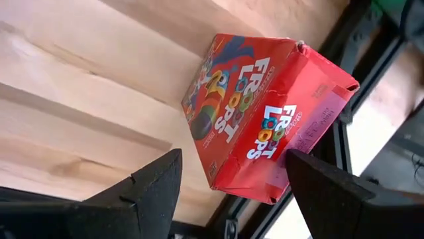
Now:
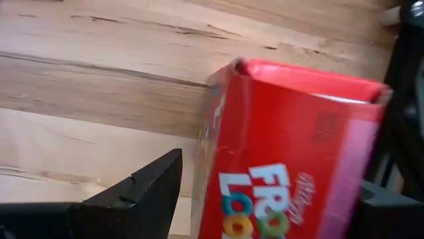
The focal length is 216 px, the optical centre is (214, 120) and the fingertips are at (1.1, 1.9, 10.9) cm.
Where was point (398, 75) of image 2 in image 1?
[335, 36]
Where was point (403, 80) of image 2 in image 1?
[337, 40]
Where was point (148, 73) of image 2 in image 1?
out of view
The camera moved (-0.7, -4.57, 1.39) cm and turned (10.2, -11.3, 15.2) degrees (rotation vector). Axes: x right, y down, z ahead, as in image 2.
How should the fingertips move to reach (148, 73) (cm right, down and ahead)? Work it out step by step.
Match in image 1: out of view, so can't triangulate
Depth ≈ 16.0 cm
Right of the camera = (x − centre x) × depth / focal length = (148 − 214) × 16.0 / 216 = -4.9 cm
Down from the camera = (y − centre y) × depth / focal length = (73 − 120) × 16.0 / 216 = -3.5 cm
Offset = (right, down, depth) − fingertips = (-4.9, -3.5, 16.0) − (1.1, 1.9, 10.9) = (-6.0, -5.4, 5.1) cm
Between the fingers? no
